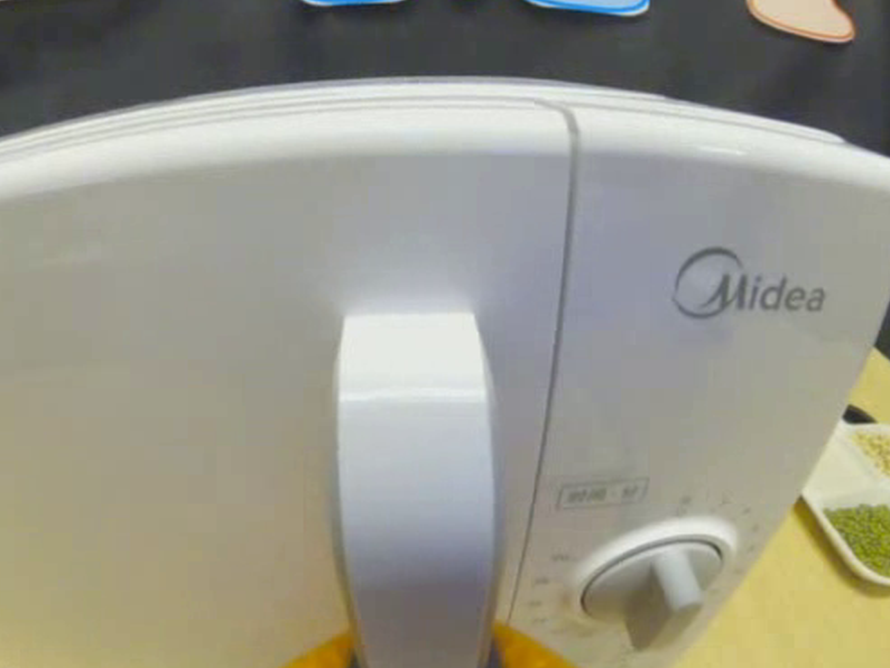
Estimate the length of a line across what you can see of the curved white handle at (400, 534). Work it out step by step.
Physical size ≈ 2.1 cm
Opposite edges: (338, 534), (495, 534)
Size in pixels = 495 − 338 = 157 px
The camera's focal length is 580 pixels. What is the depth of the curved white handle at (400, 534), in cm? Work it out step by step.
Depth = focal length × physical size / size in pixels = 580 × 2.1 / 157 = 7.8 cm
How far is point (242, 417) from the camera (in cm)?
9.8
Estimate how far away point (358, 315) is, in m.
0.09
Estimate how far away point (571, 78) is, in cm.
52.2
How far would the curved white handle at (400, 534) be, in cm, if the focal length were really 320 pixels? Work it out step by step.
Depth = focal length × physical size / size in pixels = 320 × 2.1 / 157 = 4.3 cm
